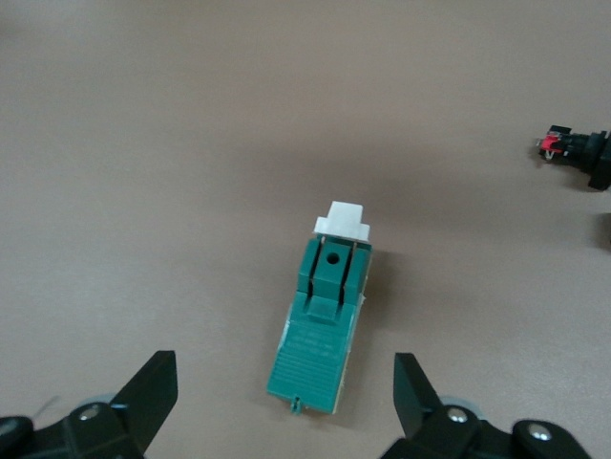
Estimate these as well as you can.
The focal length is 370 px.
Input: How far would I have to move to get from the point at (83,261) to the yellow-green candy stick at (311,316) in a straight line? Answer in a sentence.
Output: I can't find the yellow-green candy stick in this picture.
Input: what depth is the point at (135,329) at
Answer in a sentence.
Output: Its depth is about 11.4 inches.
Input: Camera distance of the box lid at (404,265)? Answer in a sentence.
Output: I don't see the box lid anywhere in the frame.
